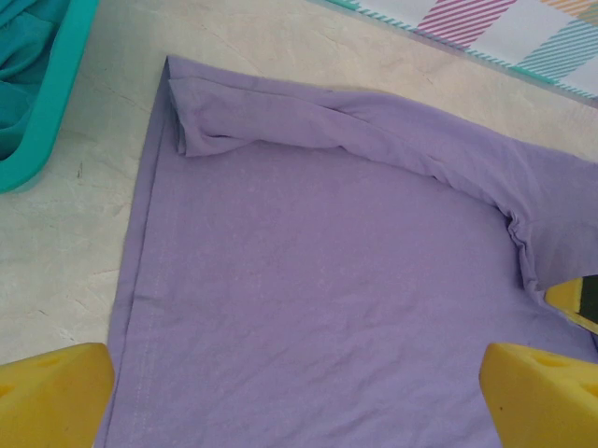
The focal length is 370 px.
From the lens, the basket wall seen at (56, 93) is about 19.3 cm away.
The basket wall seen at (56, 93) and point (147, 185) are 11.4 cm apart.
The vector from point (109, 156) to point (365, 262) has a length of 24.3 cm.
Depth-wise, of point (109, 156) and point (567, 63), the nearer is point (109, 156).
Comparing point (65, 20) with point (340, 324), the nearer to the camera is point (65, 20).
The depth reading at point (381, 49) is 43.7 cm.
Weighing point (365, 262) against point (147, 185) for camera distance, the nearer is point (147, 185).
